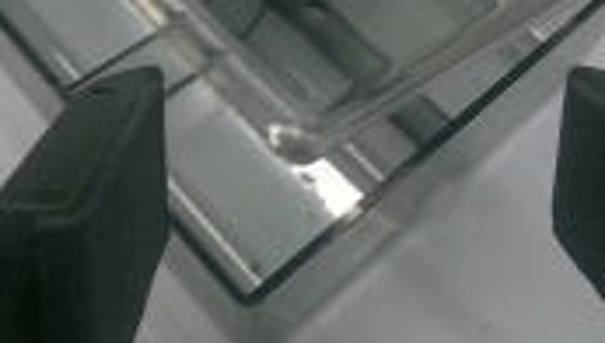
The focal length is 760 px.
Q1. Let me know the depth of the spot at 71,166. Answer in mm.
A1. Looking through the camera, the spot at 71,166 is about 74 mm away.

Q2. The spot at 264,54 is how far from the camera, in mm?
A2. The distance from the camera to the spot at 264,54 is 183 mm.

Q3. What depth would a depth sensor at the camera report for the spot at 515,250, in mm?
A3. The spot at 515,250 sits 174 mm from the camera.

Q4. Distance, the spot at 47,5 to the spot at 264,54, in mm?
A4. The distance separating the spot at 47,5 and the spot at 264,54 is roughly 57 mm.

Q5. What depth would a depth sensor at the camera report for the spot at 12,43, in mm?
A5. The camera is separated from the spot at 12,43 by 132 mm.

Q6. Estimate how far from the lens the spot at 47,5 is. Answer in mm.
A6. The distance from the camera to the spot at 47,5 is 188 mm.

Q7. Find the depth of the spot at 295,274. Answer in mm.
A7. Relative to the camera, the spot at 295,274 sits at a depth of 119 mm.

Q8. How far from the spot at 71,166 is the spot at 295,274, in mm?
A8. The distance from the spot at 295,274 to the spot at 71,166 is 52 mm.

